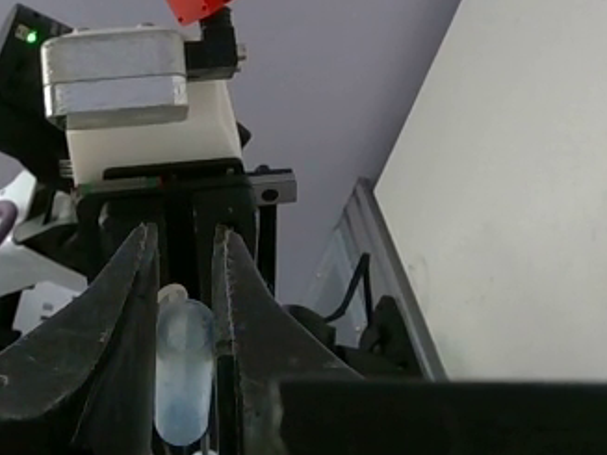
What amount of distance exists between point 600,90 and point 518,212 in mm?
110

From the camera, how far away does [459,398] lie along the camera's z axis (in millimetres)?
36

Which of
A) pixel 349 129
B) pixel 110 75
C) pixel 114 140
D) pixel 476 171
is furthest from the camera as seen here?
pixel 349 129

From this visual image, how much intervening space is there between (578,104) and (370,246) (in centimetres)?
32.6

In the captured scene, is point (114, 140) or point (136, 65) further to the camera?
point (114, 140)

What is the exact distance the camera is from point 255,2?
0.75m

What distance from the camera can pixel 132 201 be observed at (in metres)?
0.24

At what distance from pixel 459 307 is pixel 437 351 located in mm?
47

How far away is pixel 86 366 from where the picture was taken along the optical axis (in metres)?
0.08

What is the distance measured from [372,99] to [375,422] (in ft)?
2.68

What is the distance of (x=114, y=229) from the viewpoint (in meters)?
0.24

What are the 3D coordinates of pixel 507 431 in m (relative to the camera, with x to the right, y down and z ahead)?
(0.009, 0.009, 0.036)

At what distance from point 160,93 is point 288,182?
0.237 feet

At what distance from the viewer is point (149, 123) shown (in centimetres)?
22.5

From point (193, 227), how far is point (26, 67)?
112mm

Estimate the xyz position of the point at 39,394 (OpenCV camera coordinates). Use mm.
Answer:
(-25, 16, 69)

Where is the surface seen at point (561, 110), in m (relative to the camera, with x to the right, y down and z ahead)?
(0.185, -0.086, 0.546)

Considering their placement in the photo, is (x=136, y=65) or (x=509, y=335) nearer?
(x=136, y=65)

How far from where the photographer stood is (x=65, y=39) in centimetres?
19.9

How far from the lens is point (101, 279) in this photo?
11.3 cm

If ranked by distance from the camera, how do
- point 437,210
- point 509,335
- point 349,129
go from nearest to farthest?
point 509,335 → point 437,210 → point 349,129

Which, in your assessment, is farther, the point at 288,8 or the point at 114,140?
the point at 288,8

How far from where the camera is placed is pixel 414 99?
842mm
